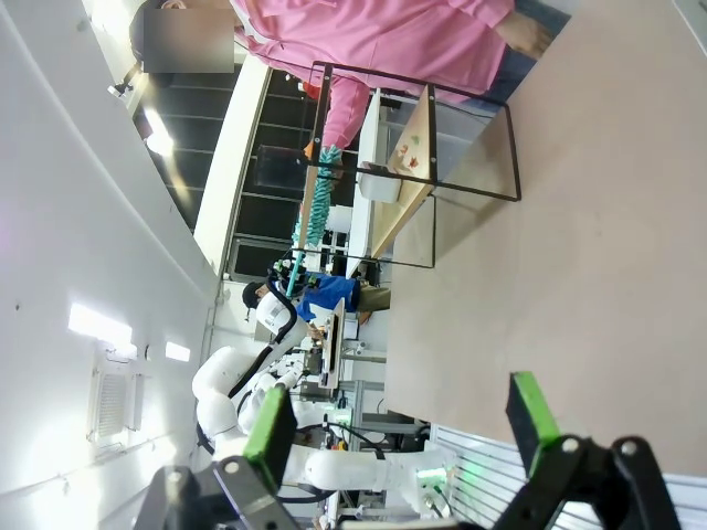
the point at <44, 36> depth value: 51.0 in.
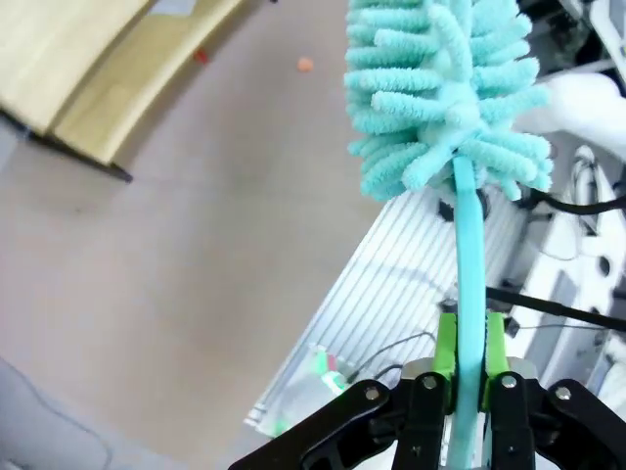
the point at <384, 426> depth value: 3.8 in.
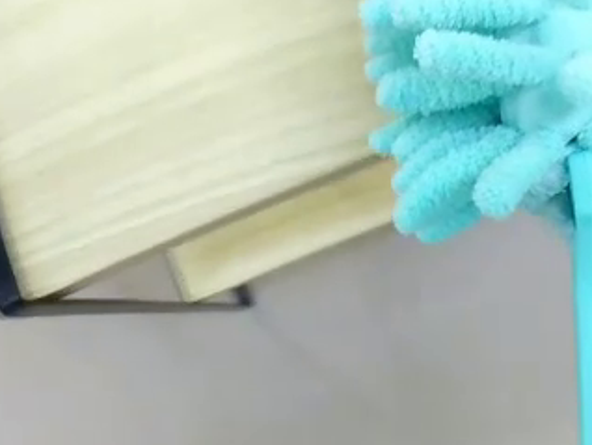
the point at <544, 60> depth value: 4.8 in.
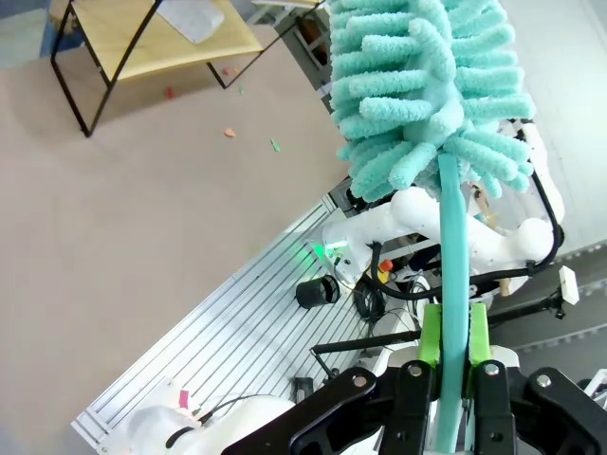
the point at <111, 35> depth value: 16.4 in.
